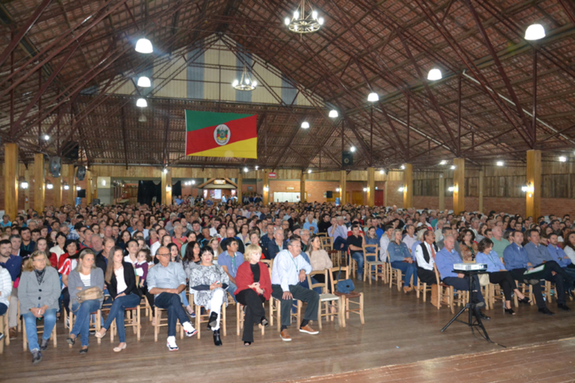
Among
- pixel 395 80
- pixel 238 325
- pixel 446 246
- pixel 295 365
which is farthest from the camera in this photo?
pixel 395 80

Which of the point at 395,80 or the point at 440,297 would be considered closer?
the point at 440,297

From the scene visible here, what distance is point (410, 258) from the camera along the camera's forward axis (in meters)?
7.66

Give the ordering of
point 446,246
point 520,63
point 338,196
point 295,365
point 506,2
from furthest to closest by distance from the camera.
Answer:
point 338,196 > point 520,63 > point 506,2 > point 446,246 > point 295,365

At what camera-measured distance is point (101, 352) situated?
4.61 meters

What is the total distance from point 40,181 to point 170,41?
8.93 m

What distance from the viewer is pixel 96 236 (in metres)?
6.88

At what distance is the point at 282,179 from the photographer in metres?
30.2

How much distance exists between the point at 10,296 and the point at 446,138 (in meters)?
19.9

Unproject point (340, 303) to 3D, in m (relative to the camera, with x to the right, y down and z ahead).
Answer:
(0.75, 1.59, 5.67)

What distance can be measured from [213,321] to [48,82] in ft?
31.0

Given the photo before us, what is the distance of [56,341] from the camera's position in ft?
15.9

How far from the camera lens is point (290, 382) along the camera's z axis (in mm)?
3848

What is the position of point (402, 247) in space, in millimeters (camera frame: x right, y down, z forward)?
(2293, 1127, 7988)

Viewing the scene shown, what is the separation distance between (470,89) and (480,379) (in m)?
14.8

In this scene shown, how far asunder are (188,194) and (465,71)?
81.9 feet

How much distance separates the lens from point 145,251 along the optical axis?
18.6ft

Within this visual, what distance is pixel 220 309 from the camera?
5324 millimetres

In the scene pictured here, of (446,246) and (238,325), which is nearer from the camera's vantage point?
(238,325)

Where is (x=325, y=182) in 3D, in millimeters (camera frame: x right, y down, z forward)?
(3156, -725, 33312)

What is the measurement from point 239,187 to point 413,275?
21973 mm

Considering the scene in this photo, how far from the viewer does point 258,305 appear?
511 cm

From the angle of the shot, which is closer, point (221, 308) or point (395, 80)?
point (221, 308)
